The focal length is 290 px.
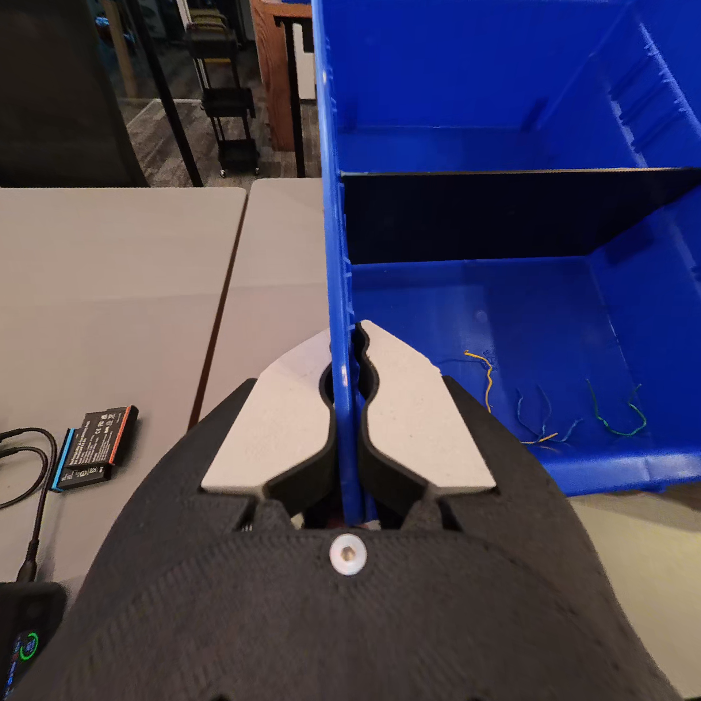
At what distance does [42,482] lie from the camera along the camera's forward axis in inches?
10.19

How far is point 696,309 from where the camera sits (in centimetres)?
16.0

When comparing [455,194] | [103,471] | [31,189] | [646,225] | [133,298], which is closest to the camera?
[455,194]

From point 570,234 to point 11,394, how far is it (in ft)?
1.718

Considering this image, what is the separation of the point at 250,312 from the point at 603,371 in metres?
0.358

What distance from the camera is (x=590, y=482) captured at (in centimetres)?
12.3

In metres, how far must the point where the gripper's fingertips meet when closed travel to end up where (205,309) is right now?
0.315

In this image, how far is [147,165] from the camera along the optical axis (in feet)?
7.173

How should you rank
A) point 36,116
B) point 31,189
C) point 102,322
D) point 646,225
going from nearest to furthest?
point 646,225 → point 102,322 → point 31,189 → point 36,116

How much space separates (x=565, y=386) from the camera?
18.9cm

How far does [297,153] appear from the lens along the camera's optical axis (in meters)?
1.791

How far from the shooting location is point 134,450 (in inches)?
10.91

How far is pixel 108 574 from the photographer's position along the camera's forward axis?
0.050 meters

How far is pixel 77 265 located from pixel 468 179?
21.51 inches

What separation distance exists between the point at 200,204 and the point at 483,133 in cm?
50.7

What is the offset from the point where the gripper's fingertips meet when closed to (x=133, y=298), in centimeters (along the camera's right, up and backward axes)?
(-29.4, 6.0, -25.4)

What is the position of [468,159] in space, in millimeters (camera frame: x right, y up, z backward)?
(94, 152, -234)

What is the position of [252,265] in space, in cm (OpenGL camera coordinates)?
(-14.8, 12.7, -44.2)

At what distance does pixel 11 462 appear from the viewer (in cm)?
26.9

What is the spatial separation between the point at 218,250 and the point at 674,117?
494 millimetres

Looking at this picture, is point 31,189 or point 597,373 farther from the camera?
point 31,189

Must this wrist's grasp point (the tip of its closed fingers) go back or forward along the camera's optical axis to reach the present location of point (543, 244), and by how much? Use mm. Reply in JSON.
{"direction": "forward", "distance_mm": 53}

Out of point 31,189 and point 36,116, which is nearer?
point 31,189

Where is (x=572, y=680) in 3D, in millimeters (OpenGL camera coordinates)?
(28, -42, -37)

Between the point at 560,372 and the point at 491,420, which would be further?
the point at 560,372

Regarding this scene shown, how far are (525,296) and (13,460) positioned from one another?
458 mm

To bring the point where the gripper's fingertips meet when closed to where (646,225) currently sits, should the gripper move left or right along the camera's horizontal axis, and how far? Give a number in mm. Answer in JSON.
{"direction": "right", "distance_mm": 182}
